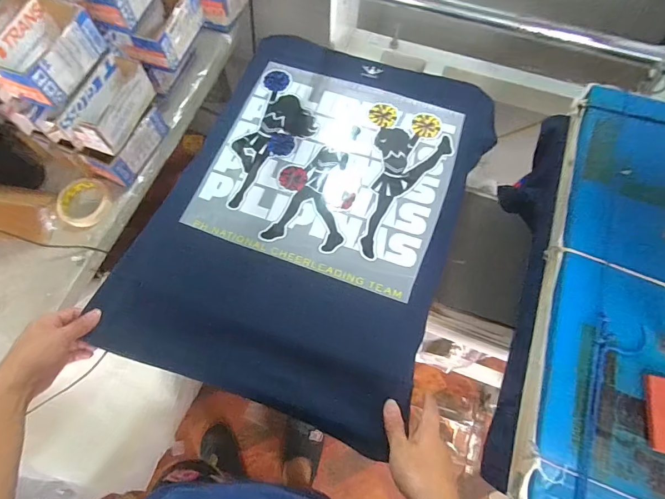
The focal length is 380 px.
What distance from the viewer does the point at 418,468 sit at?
1.391ft

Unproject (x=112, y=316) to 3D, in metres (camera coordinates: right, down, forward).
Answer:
(-0.308, 0.093, 0.511)

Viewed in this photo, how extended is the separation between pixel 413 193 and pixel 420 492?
1.282ft

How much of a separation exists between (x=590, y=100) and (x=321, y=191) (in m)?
0.43

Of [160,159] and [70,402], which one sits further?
[70,402]

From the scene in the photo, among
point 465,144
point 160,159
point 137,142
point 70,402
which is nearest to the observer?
point 465,144

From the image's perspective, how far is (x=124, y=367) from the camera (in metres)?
0.92

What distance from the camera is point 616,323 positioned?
0.48 m

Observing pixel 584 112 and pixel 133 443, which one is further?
pixel 133 443

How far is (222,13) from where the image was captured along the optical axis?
848 mm

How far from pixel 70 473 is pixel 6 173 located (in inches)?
26.24

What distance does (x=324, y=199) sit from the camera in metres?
0.58

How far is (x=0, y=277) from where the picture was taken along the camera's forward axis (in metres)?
0.66

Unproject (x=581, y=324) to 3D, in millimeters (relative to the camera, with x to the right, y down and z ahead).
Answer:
(302, 91, 484)

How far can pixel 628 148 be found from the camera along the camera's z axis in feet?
1.88

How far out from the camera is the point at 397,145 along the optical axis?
62.7 cm

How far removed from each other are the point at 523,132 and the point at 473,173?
191mm

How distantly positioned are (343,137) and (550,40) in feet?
1.30

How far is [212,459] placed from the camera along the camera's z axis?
120.0cm

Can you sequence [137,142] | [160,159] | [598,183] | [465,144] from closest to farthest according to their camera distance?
[598,183] → [465,144] → [137,142] → [160,159]

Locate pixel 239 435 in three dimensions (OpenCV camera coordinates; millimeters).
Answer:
(-315, 620, 1252)

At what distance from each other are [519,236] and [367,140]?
0.958 feet

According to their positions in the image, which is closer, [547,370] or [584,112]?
[547,370]
